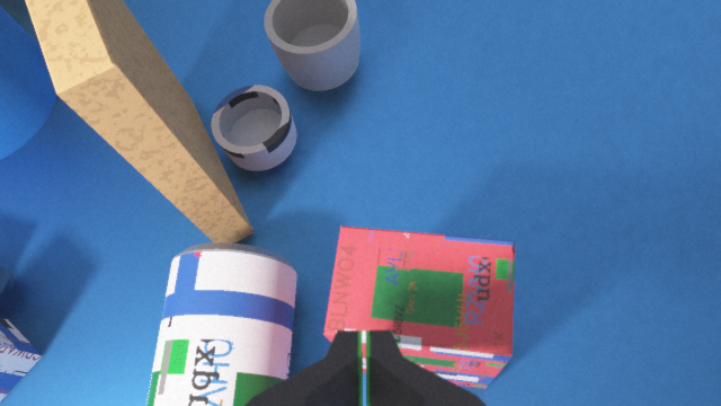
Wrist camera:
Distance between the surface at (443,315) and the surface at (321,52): 6in
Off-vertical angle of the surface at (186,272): 65°
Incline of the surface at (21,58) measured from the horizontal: 90°
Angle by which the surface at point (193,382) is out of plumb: 89°
